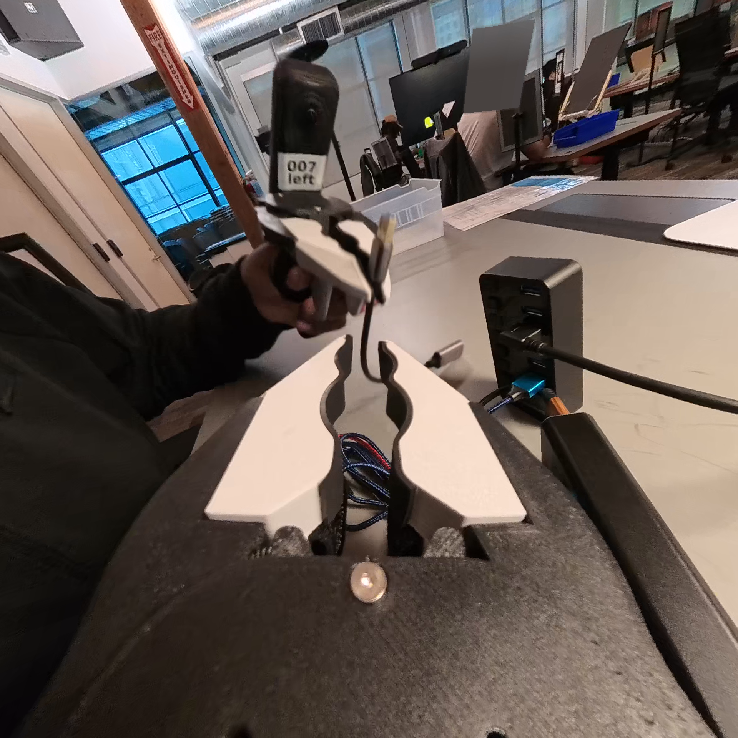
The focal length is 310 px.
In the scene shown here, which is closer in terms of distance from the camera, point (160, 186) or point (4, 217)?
point (4, 217)

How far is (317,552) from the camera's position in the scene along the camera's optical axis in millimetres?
191

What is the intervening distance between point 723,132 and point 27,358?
503.3cm

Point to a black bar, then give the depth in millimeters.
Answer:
(599, 467), 133 millimeters

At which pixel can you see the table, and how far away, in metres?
[431,291], 0.454 metres

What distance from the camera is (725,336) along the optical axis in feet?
0.737

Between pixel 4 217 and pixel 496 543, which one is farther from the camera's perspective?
pixel 4 217

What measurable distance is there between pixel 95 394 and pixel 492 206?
0.774 m

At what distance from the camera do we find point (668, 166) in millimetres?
3020

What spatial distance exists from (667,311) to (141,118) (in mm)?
5966

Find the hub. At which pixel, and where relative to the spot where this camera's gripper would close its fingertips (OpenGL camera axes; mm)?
(533, 319), offset (95, 15, -23)

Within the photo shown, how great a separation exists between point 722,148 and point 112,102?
6.498m

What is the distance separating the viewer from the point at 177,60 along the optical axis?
2196 mm

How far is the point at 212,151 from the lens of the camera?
247.5 centimetres

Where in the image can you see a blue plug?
(527, 385)

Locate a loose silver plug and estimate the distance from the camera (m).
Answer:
(447, 353), 0.278 m

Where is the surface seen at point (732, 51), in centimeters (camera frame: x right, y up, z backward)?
(289.4, 253.3, -246.8)

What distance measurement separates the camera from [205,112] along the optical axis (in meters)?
2.356

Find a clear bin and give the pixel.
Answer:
(407, 215)

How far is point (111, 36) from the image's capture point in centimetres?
302.1

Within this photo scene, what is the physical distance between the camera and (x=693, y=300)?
26.3 centimetres

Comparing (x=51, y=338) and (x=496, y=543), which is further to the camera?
(x=51, y=338)

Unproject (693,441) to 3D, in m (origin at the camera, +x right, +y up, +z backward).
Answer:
(0.185, -0.041, -0.176)
